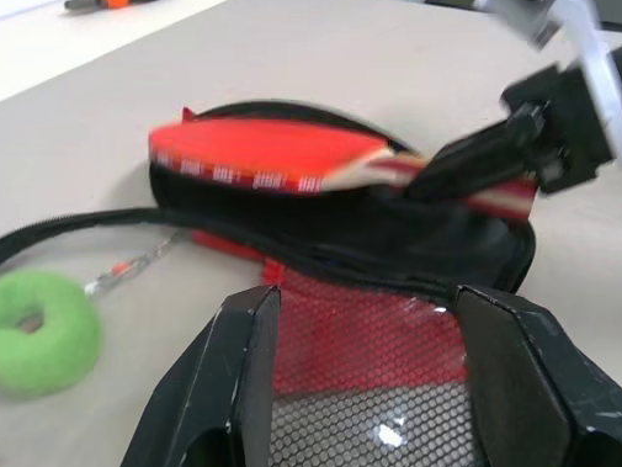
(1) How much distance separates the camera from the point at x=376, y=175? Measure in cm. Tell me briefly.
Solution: 28.0 centimetres from the camera.
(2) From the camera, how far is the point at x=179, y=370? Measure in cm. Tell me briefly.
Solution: 7.0 centimetres from the camera.
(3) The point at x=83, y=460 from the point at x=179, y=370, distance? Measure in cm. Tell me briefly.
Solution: About 15.8 centimetres apart.
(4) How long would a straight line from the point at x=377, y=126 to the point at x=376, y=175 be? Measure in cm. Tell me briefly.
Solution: Just about 12.2 centimetres.
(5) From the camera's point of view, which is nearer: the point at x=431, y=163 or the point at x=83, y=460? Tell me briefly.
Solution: The point at x=83, y=460, I think.
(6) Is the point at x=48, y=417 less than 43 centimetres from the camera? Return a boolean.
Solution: True
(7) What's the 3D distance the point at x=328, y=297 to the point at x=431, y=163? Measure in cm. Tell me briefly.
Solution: Somewhere around 9.7 centimetres.
